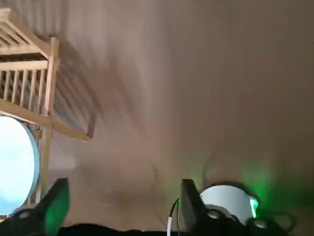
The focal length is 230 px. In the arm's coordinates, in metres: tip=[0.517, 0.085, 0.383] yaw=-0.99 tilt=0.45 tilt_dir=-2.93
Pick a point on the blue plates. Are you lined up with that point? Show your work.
Blue plates: pixel (2, 164)
Going straight down, the gripper lands at: (167, 36)
Error right in the image ≈ -0.321 m
Error up in the image ≈ -0.233 m
Image right, in the arm's axes = (cos(yaw), sin(yaw)) = (cos(-0.99), sin(-0.99)) = (0.549, -0.836)
Image up, in the arm's axes = (-sin(yaw), cos(yaw)) = (0.836, 0.549)
Move = error right × image right + error up × image up = -0.321 × (0.549, -0.836) + (-0.233) × (0.836, 0.549) = (-0.371, 0.140) m
New position = tip + move = (0.517, 0.085) + (-0.371, 0.140) = (0.146, 0.225) m
Distance to move = √((-0.371)² + 0.140²) = 0.397 m
Lined up (within 0.02 m)? 0.397 ≥ 0.02, so no
